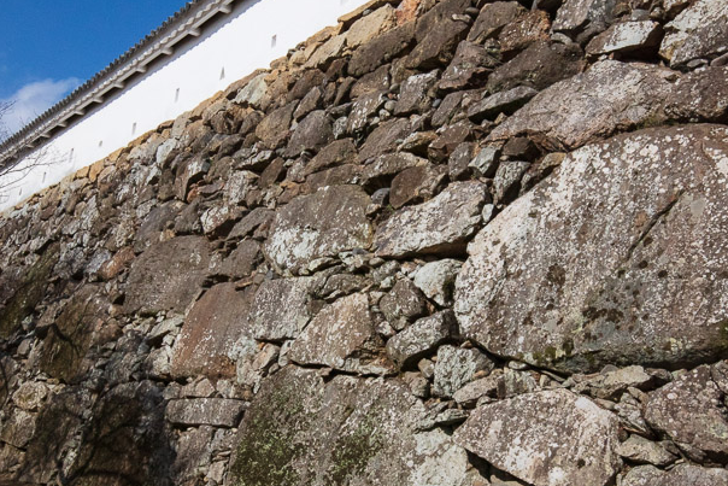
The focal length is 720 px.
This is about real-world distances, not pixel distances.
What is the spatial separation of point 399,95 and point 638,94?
2088mm

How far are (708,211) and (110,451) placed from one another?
5328 millimetres

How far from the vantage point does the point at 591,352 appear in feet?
11.5

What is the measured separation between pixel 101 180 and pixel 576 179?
312 inches

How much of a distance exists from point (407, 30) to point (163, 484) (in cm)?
412

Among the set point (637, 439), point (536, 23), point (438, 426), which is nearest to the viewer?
point (637, 439)

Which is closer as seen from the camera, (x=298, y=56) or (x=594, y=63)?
(x=594, y=63)

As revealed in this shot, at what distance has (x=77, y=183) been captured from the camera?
10.9 m

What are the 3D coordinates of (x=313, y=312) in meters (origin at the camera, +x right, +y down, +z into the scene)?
(-0.36, 0.51, 5.22)

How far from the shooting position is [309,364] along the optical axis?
4.97m

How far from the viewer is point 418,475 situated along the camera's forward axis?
3.90 metres

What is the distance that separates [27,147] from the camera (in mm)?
12825

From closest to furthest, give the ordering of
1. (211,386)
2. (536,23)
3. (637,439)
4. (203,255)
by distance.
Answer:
(637,439) → (536,23) → (211,386) → (203,255)

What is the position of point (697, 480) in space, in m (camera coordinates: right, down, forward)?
(1.33, 0.95, 2.93)

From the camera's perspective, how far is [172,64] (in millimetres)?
9618

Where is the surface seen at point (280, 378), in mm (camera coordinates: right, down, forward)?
(-602, 966, 5151)

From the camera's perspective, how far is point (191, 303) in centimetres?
674

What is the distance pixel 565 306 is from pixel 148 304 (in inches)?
190

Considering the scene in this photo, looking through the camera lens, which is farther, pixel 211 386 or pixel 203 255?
pixel 203 255

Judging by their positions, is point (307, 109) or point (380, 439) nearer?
point (380, 439)

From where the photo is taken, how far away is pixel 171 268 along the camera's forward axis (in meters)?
7.30

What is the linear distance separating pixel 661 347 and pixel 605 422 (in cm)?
42

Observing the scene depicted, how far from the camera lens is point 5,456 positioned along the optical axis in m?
8.11
